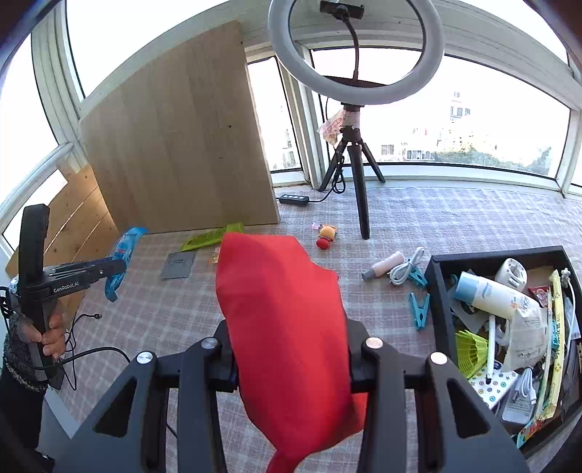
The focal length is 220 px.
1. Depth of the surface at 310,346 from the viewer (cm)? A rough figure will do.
Approximately 7 cm
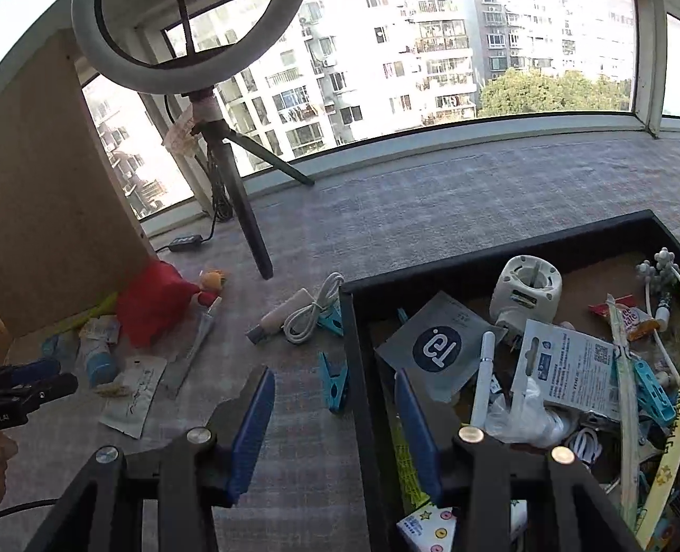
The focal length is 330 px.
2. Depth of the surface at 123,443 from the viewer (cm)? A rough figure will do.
Approximately 24 cm
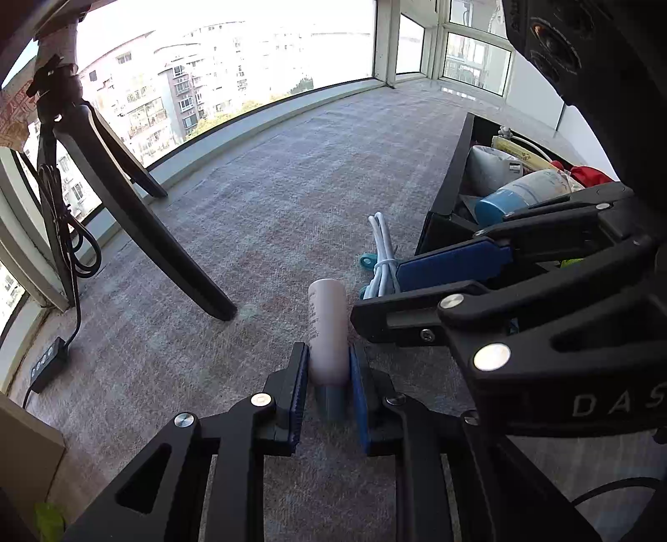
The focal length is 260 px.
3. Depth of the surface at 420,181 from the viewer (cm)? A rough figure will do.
Approximately 23 cm
